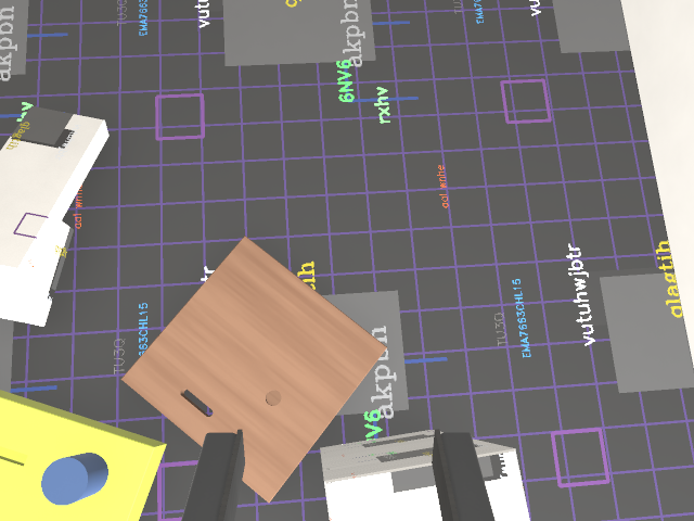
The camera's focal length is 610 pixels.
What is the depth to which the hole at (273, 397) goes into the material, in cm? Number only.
0.7
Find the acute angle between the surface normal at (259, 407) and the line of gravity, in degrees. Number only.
1
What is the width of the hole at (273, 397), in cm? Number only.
1.0
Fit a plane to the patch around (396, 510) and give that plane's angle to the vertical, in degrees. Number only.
90
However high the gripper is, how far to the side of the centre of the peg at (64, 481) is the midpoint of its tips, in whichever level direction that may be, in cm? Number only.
13.4
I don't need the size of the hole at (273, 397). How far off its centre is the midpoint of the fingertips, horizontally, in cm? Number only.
3.4
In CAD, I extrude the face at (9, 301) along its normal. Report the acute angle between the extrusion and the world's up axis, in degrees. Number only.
0
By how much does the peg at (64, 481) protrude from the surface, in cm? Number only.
3.1
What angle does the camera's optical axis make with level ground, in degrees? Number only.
77
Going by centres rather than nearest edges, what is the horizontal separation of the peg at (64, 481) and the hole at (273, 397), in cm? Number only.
10.8
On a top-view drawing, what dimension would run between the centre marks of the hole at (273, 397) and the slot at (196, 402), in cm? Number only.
4.6
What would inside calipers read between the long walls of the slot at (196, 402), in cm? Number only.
0.5
